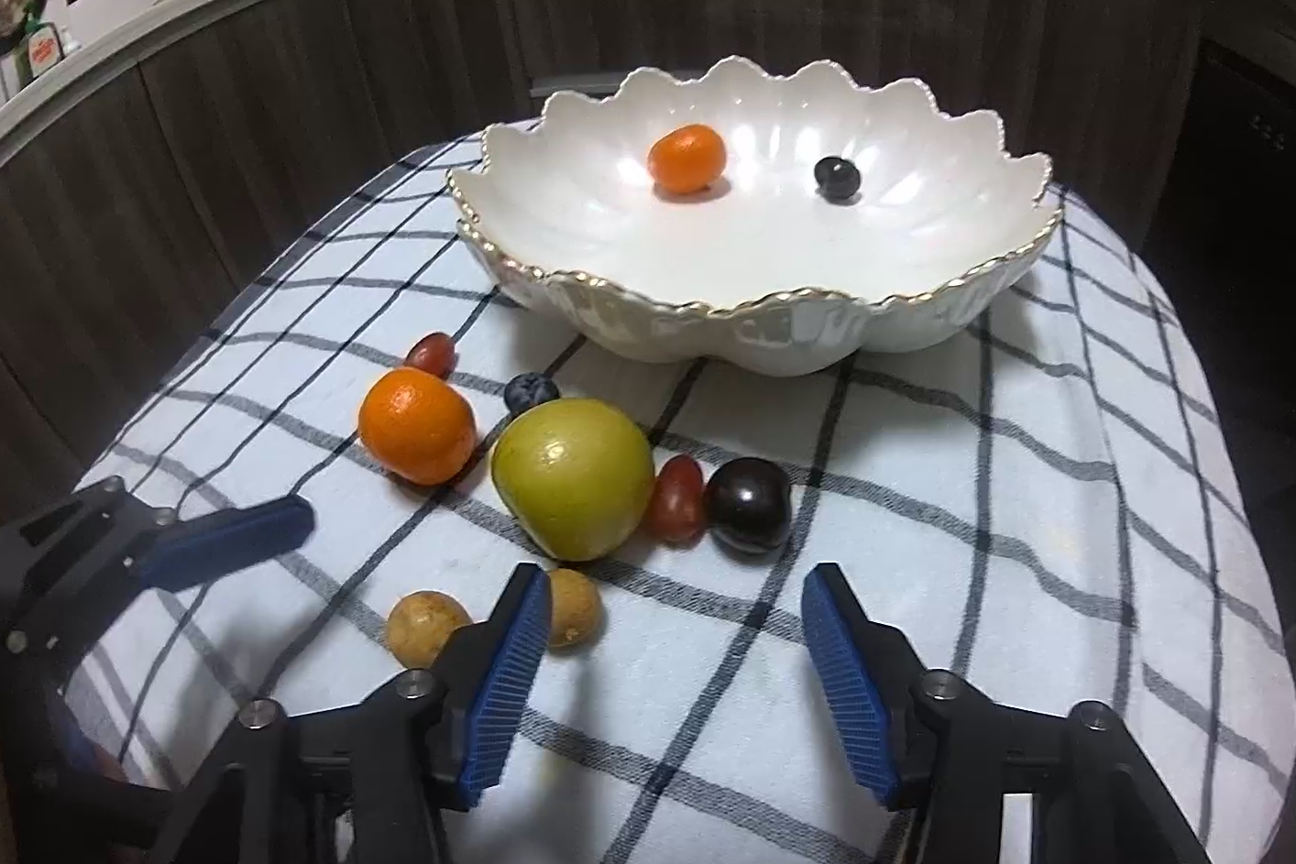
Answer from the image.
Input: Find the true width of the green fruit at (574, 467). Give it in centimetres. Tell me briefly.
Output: The green fruit at (574, 467) measures 4.2 cm across.
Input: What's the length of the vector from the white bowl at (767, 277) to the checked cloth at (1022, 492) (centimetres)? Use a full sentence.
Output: In the real scene, the white bowl at (767, 277) and the checked cloth at (1022, 492) are separated by 14.6 cm, point to point.
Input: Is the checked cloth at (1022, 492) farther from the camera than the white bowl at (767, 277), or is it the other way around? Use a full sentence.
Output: Comparing how far the checked cloth at (1022, 492) and the white bowl at (767, 277) are from the camera, the farther is the white bowl.
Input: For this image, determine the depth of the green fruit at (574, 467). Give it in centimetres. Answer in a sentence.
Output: The camera's distance to the green fruit at (574, 467) comes out to 14.6 cm.
